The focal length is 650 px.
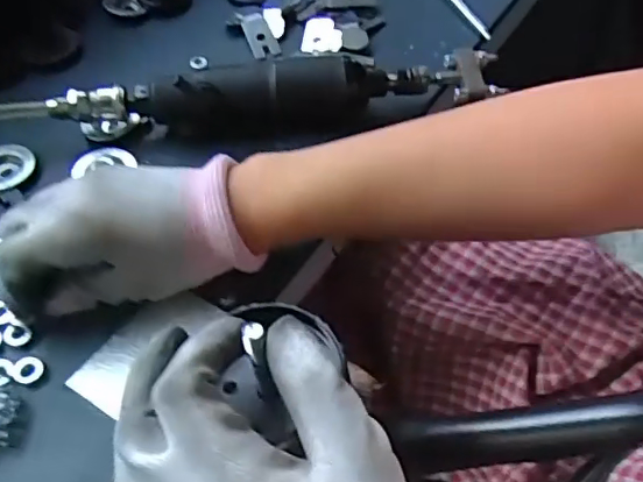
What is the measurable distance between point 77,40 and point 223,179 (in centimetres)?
25.5

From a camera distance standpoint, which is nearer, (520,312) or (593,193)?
(593,193)

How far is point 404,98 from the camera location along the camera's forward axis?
427 millimetres

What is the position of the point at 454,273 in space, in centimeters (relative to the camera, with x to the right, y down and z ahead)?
(8.7, 2.1, 42.6)

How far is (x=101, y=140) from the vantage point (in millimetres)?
429

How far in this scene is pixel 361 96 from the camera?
1.385 ft

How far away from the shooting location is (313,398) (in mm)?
223

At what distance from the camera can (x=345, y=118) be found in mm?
424

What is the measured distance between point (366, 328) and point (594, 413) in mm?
231

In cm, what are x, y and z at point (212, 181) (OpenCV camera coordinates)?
(-5.4, -3.0, 32.3)

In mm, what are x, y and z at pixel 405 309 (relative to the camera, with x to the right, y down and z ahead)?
(54, 43, 414)

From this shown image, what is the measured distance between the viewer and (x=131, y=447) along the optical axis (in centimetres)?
22.6

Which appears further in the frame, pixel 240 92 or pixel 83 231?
pixel 240 92

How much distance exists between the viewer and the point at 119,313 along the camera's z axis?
13.16 inches

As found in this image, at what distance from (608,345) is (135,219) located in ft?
0.92

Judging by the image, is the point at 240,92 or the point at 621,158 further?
the point at 240,92

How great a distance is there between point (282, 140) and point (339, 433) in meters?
0.25

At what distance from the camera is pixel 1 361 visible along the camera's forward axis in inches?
12.76

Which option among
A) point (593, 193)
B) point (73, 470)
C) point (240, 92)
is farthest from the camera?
point (240, 92)

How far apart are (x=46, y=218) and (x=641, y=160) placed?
0.28 m

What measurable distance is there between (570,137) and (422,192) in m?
0.07

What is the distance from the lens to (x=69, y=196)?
30.7 centimetres

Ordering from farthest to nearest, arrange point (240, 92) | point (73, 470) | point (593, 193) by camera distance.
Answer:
point (240, 92) > point (593, 193) > point (73, 470)
